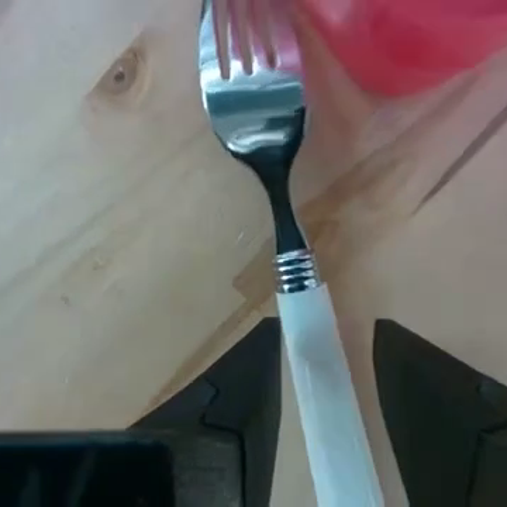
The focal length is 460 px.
The white handle would fall on which page of a book spread, left or right, if the image is printed as-is?
right

If you cut the photo in half but wanted to keep the white handle, which half would you keep, right or left?
right

